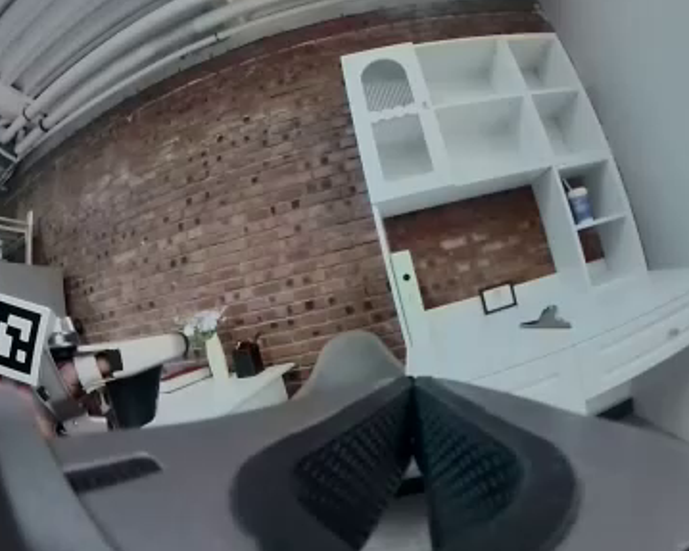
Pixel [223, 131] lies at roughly 1.47 metres from the camera.
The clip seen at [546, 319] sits 0.68 metres from the camera.
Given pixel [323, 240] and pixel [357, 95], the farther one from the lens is pixel [323, 240].
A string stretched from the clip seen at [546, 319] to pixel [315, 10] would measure 1.98 metres.
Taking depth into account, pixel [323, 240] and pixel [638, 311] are 1.21 metres apart.
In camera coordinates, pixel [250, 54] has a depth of 1.46 metres.
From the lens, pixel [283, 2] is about 1.30 metres away.
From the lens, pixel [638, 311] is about 0.50 metres away.
